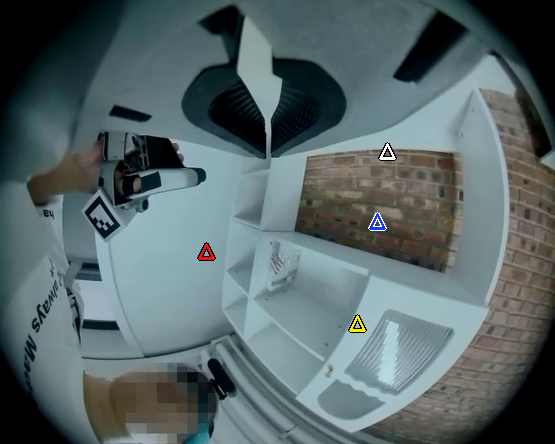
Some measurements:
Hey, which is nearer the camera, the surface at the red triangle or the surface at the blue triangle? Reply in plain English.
That would be the surface at the blue triangle.
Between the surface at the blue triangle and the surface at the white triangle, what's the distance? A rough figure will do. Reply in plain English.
Somewhere around 32 cm.
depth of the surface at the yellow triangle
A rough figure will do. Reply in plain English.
Estimated at 22 cm.
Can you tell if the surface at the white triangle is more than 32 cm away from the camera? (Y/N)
Y.
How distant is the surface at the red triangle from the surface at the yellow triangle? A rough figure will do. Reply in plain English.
Close to 104 cm.
